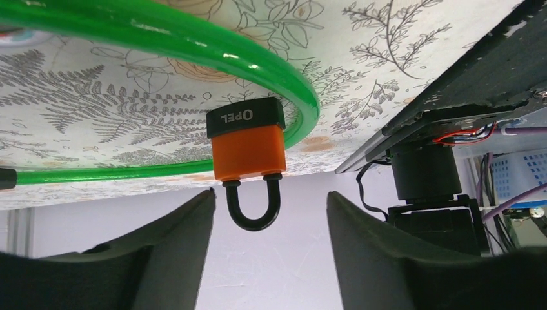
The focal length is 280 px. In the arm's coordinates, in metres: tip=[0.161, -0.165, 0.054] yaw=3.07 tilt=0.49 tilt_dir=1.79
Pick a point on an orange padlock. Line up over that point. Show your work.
Orange padlock: pixel (246, 123)
Going straight down, the gripper lands at: (265, 158)
Offset right in the picture ≈ -0.008 m
Offset up in the picture ≈ 0.003 m
Picture right, in the arm's axes = (cos(yaw), sin(yaw)) = (cos(3.07), sin(3.07)) = (-0.997, 0.072)
Picture up, in the arm's axes = (-sin(yaw), cos(yaw)) = (-0.072, -0.997)
Move = offset right × picture right + offset up × picture up = -0.008 × (-0.997, 0.072) + 0.003 × (-0.072, -0.997) = (0.008, -0.004) m
Goal = tip + move = (0.161, -0.165) + (0.008, -0.004) = (0.169, -0.169) m
Distance to move = √(0.008² + (-0.004)²) = 0.009 m
Lined up before the move (within 0.02 m)? 0.009 < 0.02, so yes
